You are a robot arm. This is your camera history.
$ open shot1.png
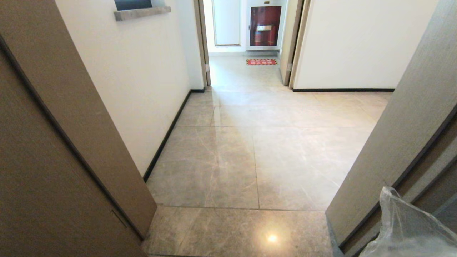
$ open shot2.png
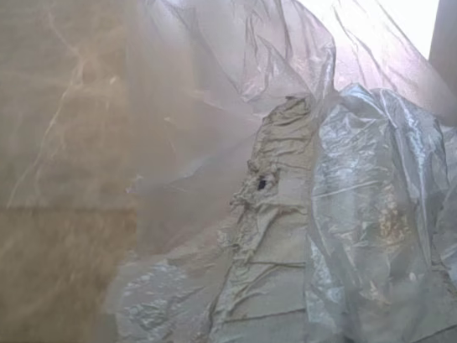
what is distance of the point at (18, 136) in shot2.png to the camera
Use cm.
Maybe 114.6 cm.
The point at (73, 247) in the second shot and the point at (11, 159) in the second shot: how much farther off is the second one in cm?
By about 15.7 cm.
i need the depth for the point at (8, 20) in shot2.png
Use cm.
Close to 143.8 cm.
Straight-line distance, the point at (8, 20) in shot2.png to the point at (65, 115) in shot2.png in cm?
They're about 44.6 cm apart.
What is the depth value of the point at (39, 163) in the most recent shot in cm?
Depth: 108.3 cm.
